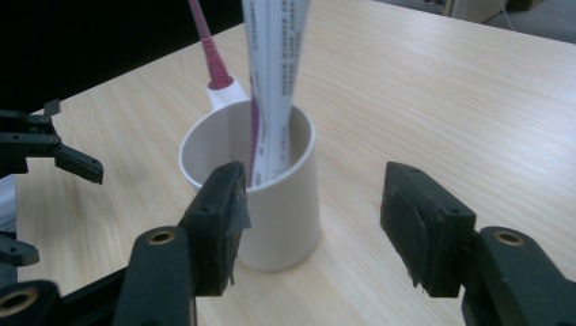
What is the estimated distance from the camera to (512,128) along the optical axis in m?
0.270

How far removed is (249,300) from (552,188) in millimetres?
240

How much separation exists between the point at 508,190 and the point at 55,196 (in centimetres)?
41.3

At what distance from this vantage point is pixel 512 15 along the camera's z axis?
1867mm

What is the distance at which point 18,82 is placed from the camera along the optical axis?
456mm

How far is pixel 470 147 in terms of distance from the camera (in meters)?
0.261

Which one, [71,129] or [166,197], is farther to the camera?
[71,129]

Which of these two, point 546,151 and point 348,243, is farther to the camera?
point 546,151

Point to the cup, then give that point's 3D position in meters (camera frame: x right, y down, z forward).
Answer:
(272, 204), at (-0.008, 0.021, 0.148)

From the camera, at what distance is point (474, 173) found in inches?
9.52

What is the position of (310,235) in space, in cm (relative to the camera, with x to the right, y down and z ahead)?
(1.5, 4.9, 19.8)

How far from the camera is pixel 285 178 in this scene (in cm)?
14.0

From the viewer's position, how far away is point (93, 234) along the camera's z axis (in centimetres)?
25.8

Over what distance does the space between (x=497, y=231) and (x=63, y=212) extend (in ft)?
1.117

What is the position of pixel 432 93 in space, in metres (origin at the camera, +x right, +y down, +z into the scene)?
(0.159, -0.076, 0.322)

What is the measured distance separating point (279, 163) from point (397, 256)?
0.110 metres

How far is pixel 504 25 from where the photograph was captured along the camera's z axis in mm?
1811

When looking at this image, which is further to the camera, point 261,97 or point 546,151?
point 546,151
